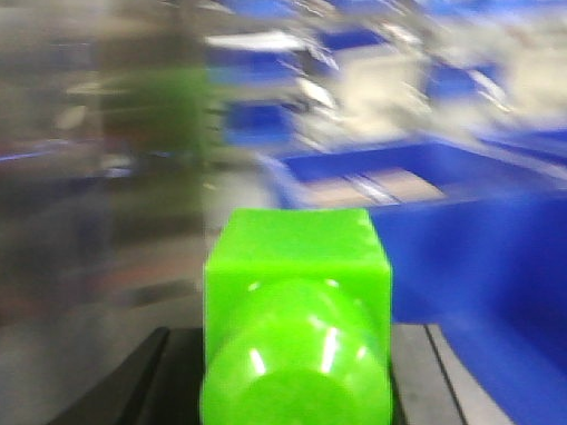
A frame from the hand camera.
Please compute the straight-line distance between the green block at pixel (299, 269) and the blue bin at pixel (478, 248). I need it in metres.
Around 0.641 m.
please estimate depth for the blue bin at pixel (478, 248)
I need it in metres.
Around 0.686 m.
What's the depth to the green block at pixel (299, 269) (metres)?
Around 0.093 m.
Estimate the distance from the camera to the surface at (242, 389). I need it in metres.
Around 0.078 m.
What's the length of the vector from the surface at (291, 336) to the surface at (242, 389) (metres)?
Around 0.010 m.
How far is the surface at (329, 244) located from the surface at (440, 217) (metres)?
Around 0.582 m.
